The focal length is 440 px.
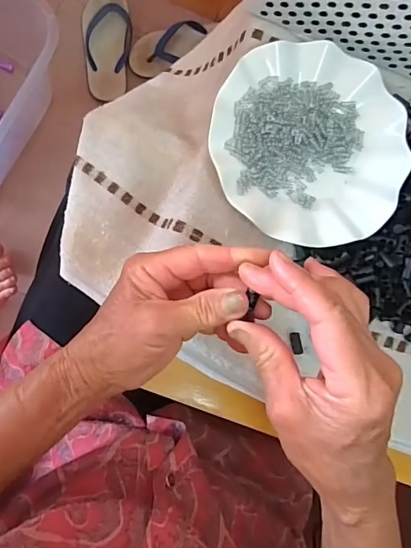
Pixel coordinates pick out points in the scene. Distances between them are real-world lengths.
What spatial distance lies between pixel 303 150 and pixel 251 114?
0.193 feet

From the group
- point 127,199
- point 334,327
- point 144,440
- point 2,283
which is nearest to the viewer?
point 334,327

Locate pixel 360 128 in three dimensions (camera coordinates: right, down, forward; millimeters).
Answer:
(145, -139, 422)

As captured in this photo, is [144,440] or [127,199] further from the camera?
[127,199]

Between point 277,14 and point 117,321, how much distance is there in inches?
12.45

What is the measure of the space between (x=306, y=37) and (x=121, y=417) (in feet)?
1.32

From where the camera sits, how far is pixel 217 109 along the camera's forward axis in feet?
1.23

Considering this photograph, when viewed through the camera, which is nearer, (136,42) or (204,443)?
(204,443)

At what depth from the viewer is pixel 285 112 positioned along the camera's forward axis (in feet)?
1.31

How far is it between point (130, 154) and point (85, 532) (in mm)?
315

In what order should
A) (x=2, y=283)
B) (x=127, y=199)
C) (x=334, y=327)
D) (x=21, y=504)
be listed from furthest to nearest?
(x=2, y=283)
(x=127, y=199)
(x=21, y=504)
(x=334, y=327)

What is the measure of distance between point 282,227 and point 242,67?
146mm

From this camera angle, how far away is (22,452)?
29.6cm

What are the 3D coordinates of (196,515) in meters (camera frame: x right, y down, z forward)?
(-0.009, 0.191, 0.374)

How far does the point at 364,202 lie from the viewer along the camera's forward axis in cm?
41.5

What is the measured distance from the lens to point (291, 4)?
0.38 meters

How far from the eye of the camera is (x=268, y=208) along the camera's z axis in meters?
0.39

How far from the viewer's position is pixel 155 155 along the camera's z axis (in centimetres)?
43.0

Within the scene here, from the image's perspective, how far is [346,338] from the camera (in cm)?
24.2

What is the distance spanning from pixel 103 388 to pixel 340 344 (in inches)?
6.06

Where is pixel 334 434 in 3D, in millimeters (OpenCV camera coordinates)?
(67, 83, 253)

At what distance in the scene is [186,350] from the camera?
1.297 ft

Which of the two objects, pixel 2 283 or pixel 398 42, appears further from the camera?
pixel 2 283
